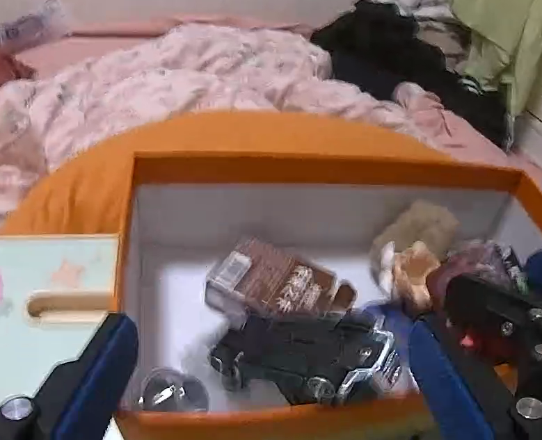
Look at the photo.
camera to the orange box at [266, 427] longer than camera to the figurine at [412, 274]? no
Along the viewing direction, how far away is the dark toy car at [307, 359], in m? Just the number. 0.144
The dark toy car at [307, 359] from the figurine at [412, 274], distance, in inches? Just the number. 3.3
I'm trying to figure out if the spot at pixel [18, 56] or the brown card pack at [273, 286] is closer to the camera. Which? brown card pack at [273, 286]
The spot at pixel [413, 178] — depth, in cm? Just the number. 23.1
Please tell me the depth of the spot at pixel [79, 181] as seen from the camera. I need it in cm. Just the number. 25.7
